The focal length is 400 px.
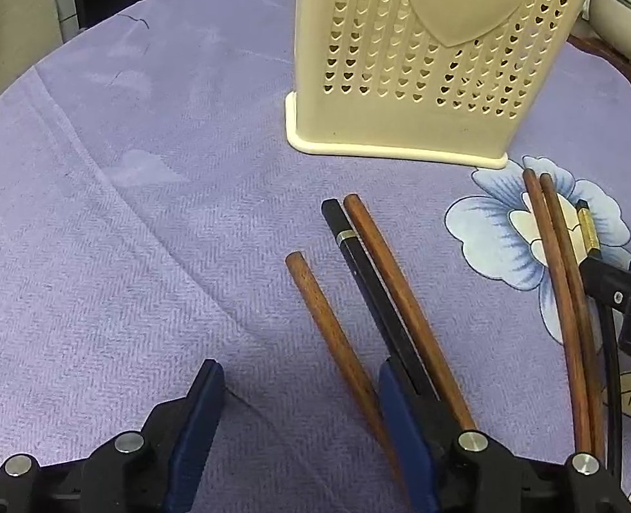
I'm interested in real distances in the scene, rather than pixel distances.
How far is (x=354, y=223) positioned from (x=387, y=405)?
87 mm

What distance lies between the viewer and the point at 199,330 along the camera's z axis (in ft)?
0.440

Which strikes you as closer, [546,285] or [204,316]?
[204,316]

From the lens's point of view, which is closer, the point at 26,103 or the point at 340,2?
the point at 340,2

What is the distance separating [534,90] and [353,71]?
9.8 centimetres

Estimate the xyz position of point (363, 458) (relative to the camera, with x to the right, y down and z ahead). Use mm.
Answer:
(16, 64, 113)

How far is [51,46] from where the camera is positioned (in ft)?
2.215

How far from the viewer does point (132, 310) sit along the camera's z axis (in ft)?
0.443

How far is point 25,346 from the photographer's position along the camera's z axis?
11.9 centimetres

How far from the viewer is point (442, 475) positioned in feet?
0.220

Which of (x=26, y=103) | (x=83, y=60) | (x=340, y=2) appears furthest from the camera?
(x=83, y=60)

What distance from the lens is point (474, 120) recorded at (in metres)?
0.189

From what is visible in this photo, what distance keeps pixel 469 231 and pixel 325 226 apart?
0.229ft

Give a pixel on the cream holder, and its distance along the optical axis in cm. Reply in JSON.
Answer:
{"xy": [433, 44], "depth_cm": 15.3}

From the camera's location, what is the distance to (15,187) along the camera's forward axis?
0.167 metres

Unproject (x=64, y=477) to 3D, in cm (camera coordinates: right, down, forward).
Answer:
(-5.5, 4.8, 6.3)

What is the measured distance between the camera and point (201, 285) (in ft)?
0.476

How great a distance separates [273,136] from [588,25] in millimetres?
932
